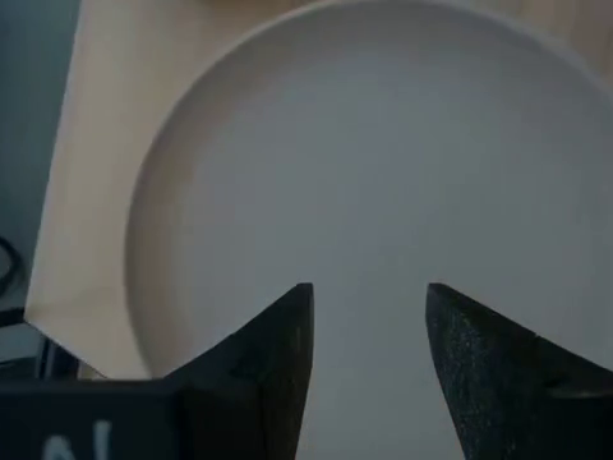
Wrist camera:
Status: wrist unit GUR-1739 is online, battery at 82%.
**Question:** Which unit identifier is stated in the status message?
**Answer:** The stated unit identifier is GUR-1739.

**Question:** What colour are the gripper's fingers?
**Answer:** Black

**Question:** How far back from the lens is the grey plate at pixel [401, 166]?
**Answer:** I'd say 190 mm.

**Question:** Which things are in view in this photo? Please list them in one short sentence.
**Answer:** A round plate on a light wooden surface, two gripper fingers, and part of a dark cable or similar item at the left edge are in view.

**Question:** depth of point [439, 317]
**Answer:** That's 93 mm.

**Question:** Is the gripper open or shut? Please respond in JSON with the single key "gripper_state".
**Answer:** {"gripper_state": "open"}

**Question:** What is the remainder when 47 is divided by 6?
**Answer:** The remainder when 47 is divided by 6 is 5.

